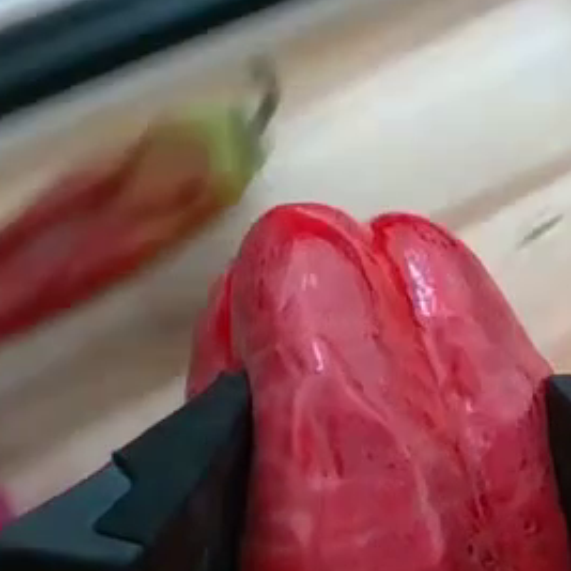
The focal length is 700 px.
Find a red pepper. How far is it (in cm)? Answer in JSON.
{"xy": [409, 569], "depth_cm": 8.0}
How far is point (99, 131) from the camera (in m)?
0.209
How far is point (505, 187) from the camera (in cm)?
22.3
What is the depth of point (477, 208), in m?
0.219
